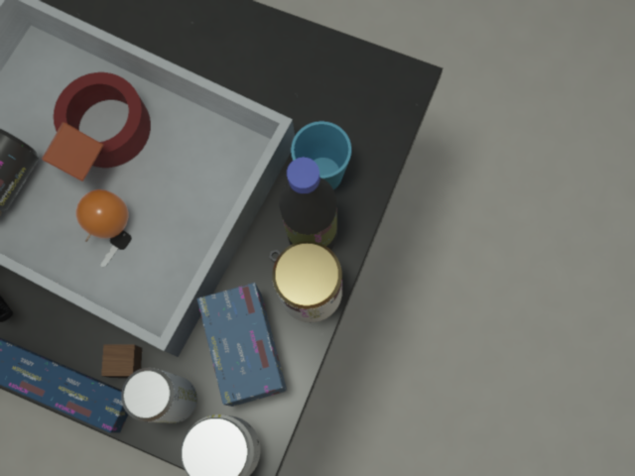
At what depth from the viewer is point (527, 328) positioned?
1.516 m

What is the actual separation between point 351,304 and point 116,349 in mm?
729

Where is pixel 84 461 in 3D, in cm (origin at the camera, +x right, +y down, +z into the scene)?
(-44.9, 43.1, 148.0)

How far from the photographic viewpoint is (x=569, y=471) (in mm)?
1448

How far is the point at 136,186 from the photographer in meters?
0.953

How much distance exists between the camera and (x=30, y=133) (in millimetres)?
975

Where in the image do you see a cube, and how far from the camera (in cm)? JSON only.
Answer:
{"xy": [72, 152], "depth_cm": 86.1}

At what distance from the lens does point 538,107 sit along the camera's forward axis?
1.628 m

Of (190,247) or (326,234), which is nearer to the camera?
(326,234)

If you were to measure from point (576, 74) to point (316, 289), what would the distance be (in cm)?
108.3

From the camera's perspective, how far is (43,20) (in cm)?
96.7

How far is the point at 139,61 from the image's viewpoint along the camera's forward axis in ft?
3.063

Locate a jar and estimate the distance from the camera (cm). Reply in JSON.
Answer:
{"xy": [220, 447], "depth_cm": 78.4}

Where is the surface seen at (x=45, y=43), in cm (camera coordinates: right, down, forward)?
(-35.7, -25.5, 100.6)

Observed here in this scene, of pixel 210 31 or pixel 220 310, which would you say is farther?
pixel 210 31

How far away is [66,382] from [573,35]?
4.294 feet

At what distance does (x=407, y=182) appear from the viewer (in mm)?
1596

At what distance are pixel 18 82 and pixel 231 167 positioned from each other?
304 mm
